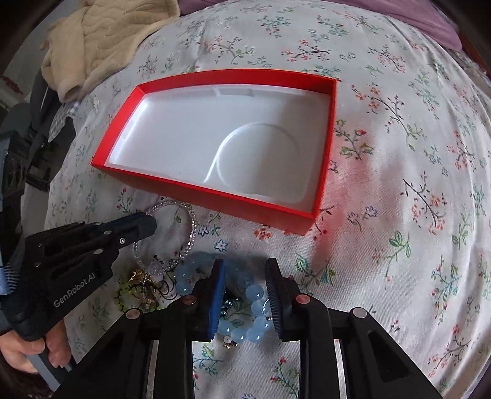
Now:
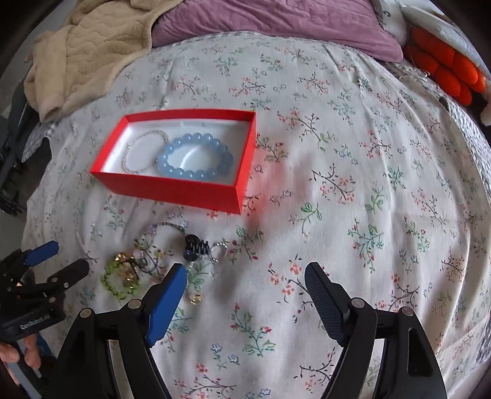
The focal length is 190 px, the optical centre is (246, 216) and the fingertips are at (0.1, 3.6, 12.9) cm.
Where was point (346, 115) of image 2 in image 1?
[431, 105]
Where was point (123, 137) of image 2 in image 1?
[136, 114]
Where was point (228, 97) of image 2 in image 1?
[281, 61]
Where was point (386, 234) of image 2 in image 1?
[463, 277]
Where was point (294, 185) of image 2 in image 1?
[381, 200]
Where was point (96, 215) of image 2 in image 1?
[109, 213]
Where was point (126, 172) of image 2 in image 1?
[142, 167]
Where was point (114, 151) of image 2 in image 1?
[124, 133]
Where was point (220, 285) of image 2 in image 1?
[264, 332]
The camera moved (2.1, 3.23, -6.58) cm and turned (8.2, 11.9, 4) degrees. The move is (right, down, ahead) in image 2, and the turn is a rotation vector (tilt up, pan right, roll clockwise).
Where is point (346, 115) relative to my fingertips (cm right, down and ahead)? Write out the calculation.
Match in image 1: (431, 105)
Lens distortion: too large to triangulate
Depth ≈ 22.6 cm
Right of the camera ≈ 15.0 cm
Down from the camera ≈ -15.1 cm
Offset = (right, down, depth) - fingertips = (15.0, -15.1, 22.6) - (0.1, 3.6, 12.9) = (14.9, -18.7, 9.7) cm
If I closed now, would that point be between the fingertips? no
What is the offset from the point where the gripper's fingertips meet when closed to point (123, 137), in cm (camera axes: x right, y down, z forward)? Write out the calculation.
Match in image 1: (136, 114)
Lens distortion: too large to triangulate
Depth ≈ 19.5 cm
Right of the camera ≈ -16.2 cm
Down from the camera ≈ -10.3 cm
Offset = (right, down, depth) - fingertips = (-16.2, -10.3, 19.5) - (0.1, 3.6, 12.9) = (-16.3, -13.9, 6.6) cm
If I closed now, would that point be between the fingertips? no
